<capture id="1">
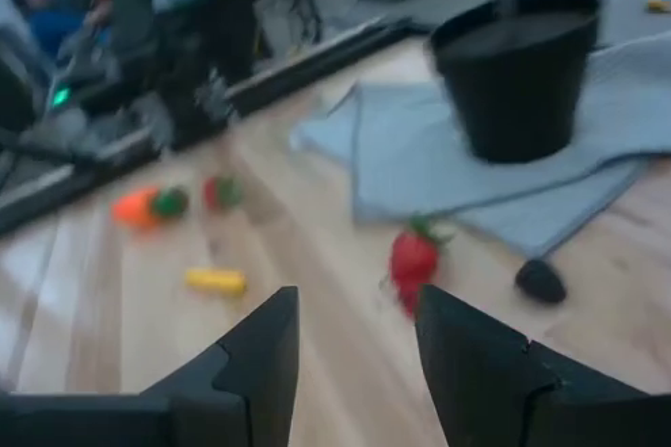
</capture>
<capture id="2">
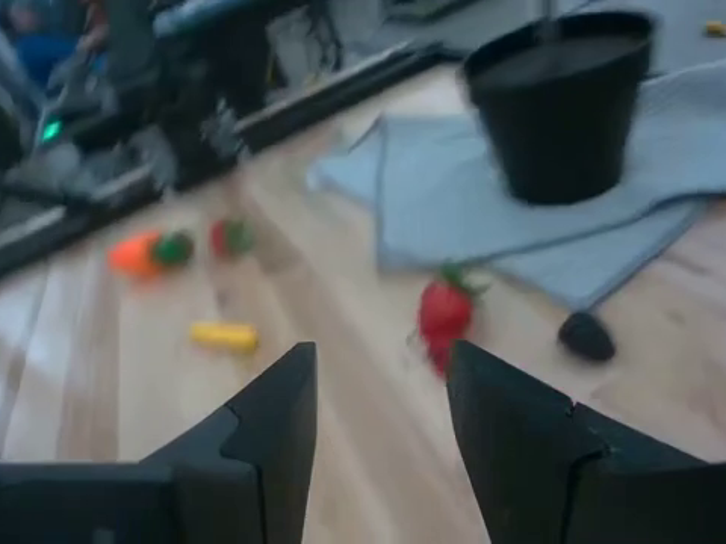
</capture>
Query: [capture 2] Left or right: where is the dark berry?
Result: right
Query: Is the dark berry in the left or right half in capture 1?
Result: right
